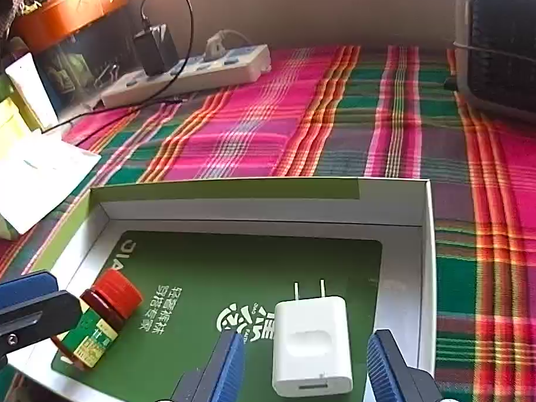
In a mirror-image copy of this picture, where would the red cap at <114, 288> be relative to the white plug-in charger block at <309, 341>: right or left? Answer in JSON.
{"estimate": "right"}
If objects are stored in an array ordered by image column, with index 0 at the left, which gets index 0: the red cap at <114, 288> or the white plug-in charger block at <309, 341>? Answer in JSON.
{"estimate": "the red cap"}
